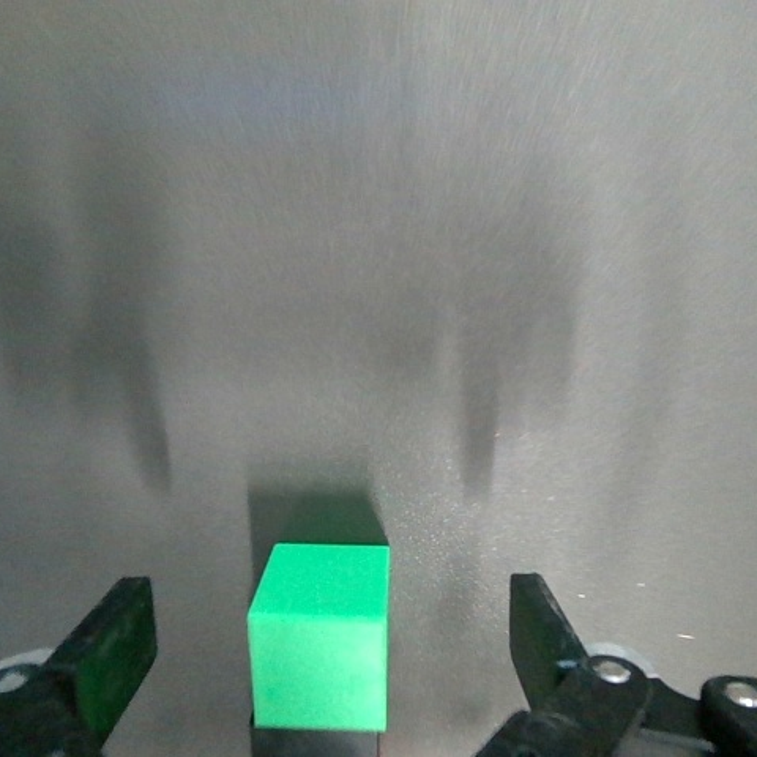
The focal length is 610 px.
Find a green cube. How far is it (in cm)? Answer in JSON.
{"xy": [320, 634], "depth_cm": 14.9}
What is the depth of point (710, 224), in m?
0.16
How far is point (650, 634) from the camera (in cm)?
19.1
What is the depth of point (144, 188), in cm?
16.0
